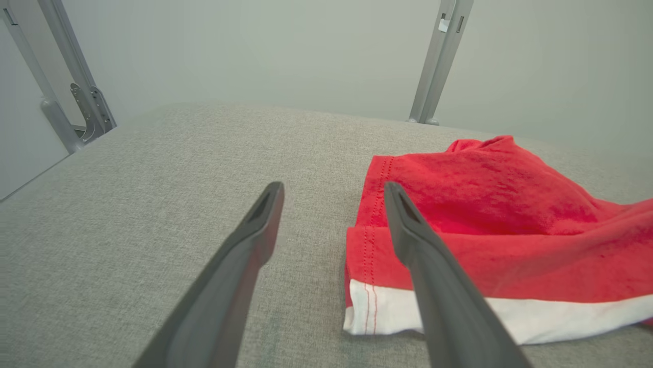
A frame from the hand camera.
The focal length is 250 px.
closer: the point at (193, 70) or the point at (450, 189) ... The point at (450, 189).
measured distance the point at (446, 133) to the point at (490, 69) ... 398 mm.
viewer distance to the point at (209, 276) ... 64 mm.
